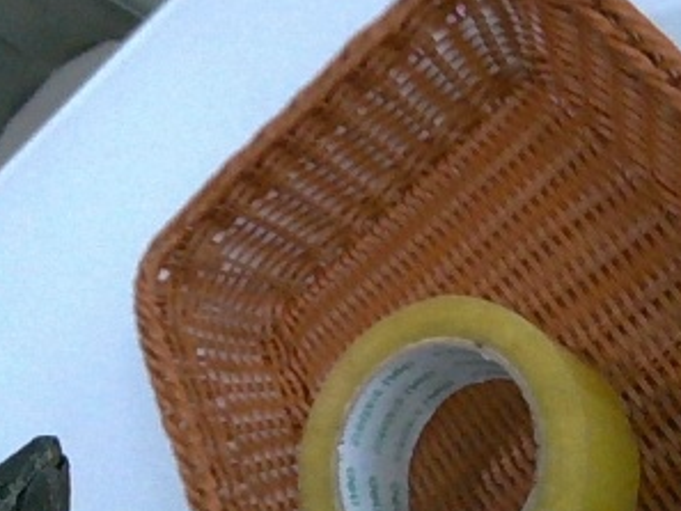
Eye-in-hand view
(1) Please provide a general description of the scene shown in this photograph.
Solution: A brown woven basket rests on a white surface, and a roll of yellowish tape lies inside it. A dark object is partly visible at the lower left edge, and a blurred grey area appears in the upper left corner.
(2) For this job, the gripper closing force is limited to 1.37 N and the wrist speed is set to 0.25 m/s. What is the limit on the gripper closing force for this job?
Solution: The gripper closing force is limited to 1.37 N.
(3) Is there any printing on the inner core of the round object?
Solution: Yes, there is.
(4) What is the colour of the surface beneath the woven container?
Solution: White, with a slight bluish tint.
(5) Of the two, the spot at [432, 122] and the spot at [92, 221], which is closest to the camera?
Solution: spot at [432, 122]
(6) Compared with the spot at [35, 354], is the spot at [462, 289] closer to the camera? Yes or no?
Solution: Yes.
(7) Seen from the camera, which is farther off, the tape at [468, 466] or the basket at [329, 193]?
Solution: basket
